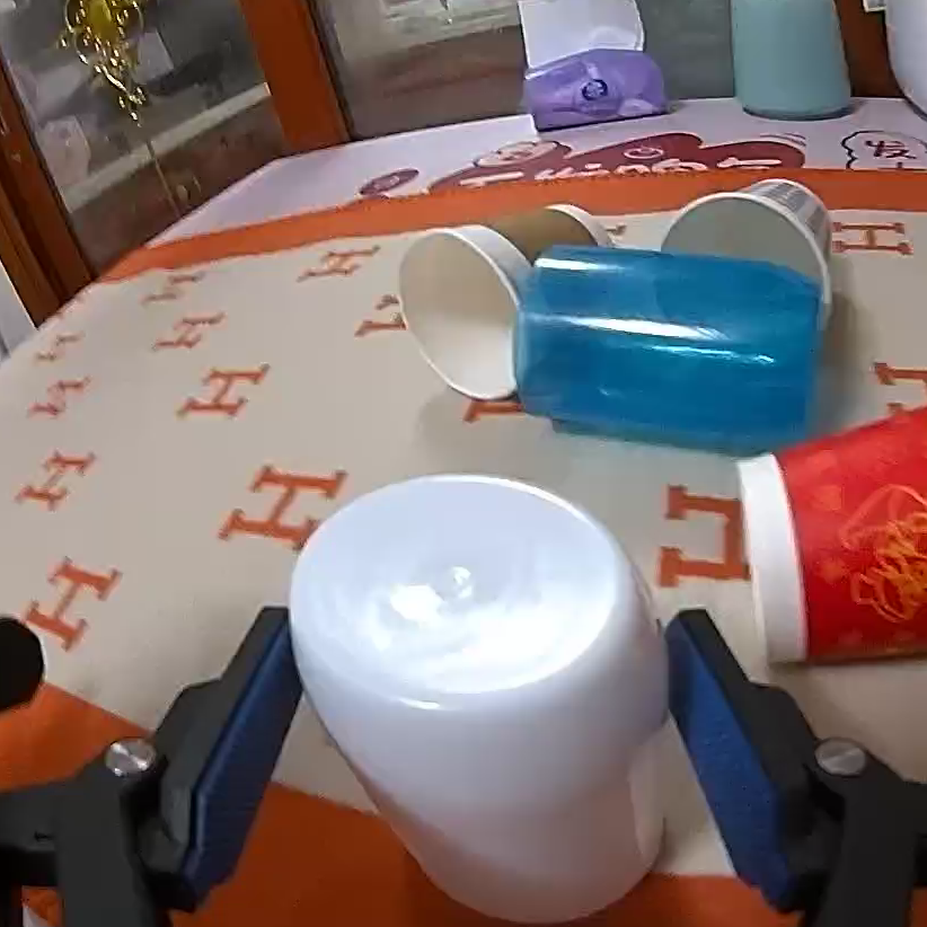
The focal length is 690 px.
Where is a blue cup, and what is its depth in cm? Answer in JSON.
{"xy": [634, 342], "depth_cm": 22.3}
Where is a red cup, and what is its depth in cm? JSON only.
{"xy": [921, 530], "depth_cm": 12.6}
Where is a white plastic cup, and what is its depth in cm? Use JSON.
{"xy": [477, 642], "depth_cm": 9.2}
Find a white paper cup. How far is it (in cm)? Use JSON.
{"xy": [465, 275], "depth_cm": 27.5}
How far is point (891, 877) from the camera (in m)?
0.051
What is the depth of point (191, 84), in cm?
87.4
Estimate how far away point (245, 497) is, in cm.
27.9
